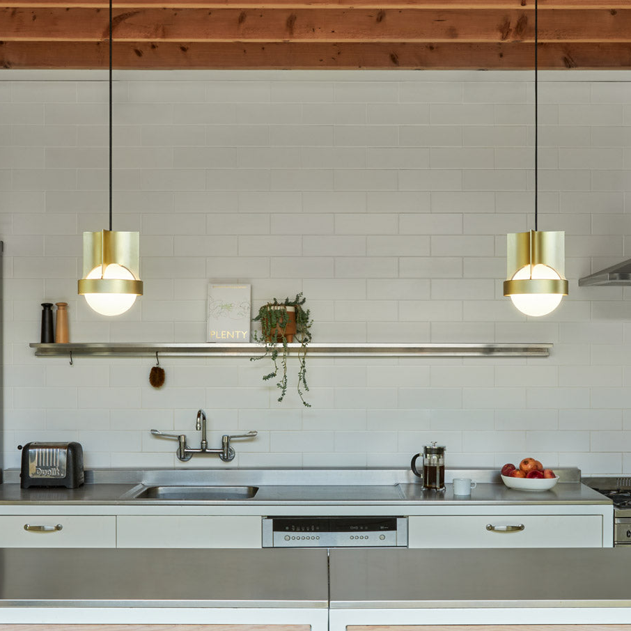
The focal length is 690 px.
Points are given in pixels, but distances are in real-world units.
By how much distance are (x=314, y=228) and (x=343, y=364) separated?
789 millimetres

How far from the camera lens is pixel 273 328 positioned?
376cm

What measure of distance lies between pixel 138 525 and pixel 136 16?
253cm

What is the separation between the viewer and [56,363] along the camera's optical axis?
3913mm

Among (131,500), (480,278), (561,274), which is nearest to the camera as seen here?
(561,274)

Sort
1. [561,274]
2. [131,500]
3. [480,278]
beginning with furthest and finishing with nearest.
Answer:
[480,278] > [131,500] > [561,274]

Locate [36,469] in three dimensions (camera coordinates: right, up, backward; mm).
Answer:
(-1466, -811, -3634)

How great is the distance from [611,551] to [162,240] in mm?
2823

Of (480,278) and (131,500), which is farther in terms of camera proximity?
(480,278)

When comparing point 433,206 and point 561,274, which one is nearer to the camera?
point 561,274

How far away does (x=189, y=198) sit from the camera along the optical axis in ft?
13.0

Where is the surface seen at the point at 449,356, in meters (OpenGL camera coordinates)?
(0.76, -0.23, -3.90)

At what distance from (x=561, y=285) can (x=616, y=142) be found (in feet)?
8.00

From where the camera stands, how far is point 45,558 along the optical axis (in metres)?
1.96

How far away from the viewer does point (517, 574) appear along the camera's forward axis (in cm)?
179

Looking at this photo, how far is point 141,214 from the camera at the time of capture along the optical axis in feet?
13.0

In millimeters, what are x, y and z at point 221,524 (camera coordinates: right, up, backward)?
(-444, -994, -3268)

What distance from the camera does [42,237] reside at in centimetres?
394

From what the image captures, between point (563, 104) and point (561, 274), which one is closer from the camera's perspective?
point (561, 274)

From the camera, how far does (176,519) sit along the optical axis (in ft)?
10.7

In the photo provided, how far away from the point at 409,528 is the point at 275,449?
954 millimetres

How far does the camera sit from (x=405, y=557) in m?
1.96

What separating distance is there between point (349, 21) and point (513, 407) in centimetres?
225
